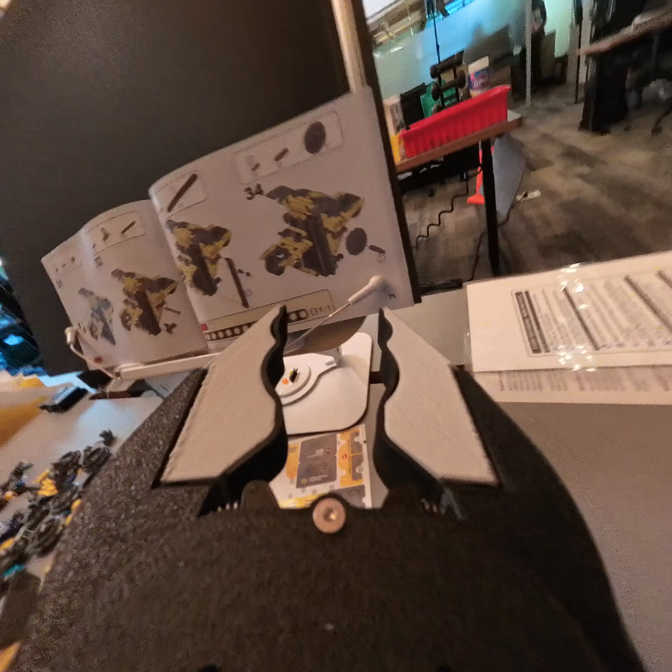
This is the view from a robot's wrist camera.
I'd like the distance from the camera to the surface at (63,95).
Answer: 22.0 centimeters or so.
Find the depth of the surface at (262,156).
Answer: 17.7 centimeters.
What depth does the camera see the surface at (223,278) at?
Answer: Roughly 20.8 centimeters from the viewpoint.
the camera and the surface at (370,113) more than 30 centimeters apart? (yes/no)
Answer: no
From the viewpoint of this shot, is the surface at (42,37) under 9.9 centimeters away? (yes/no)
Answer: no
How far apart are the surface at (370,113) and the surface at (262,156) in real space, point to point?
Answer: Estimated: 6.9 centimeters.
